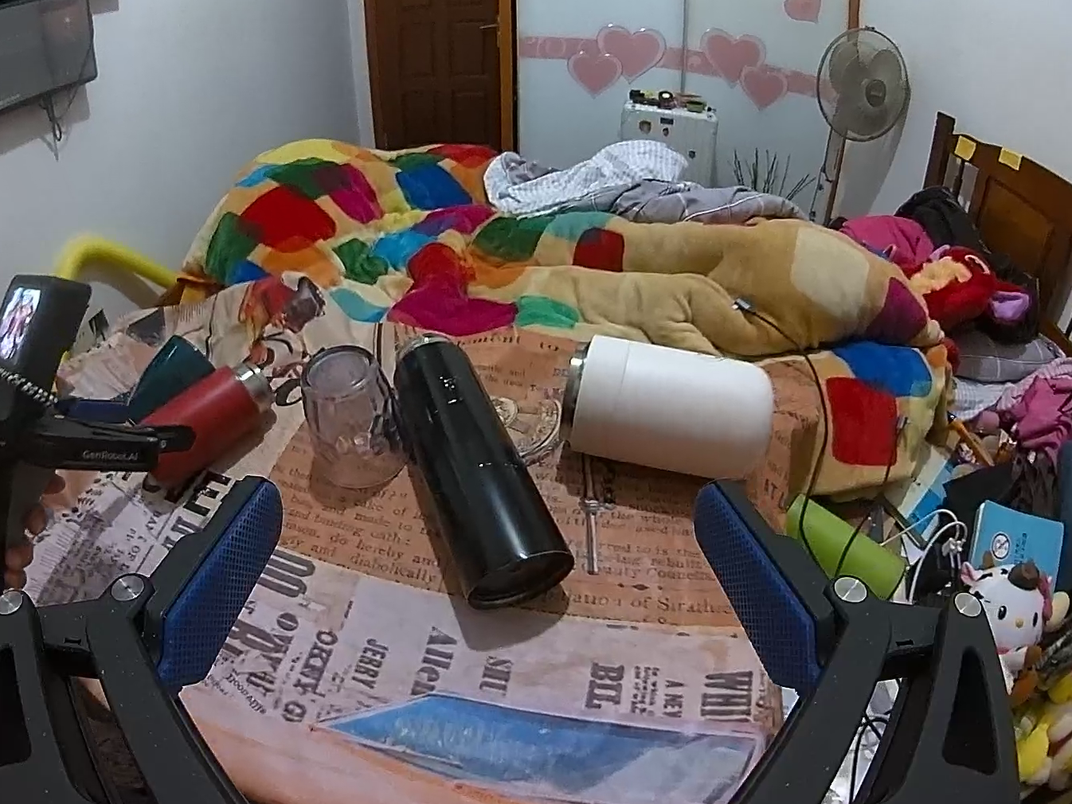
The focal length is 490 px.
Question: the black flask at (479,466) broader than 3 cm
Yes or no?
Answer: yes

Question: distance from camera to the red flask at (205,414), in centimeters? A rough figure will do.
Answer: 34 cm

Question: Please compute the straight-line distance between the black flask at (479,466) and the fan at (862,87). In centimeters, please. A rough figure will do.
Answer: 177 cm

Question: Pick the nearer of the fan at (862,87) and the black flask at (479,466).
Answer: the black flask

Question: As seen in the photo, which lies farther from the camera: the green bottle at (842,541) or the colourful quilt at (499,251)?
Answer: the colourful quilt

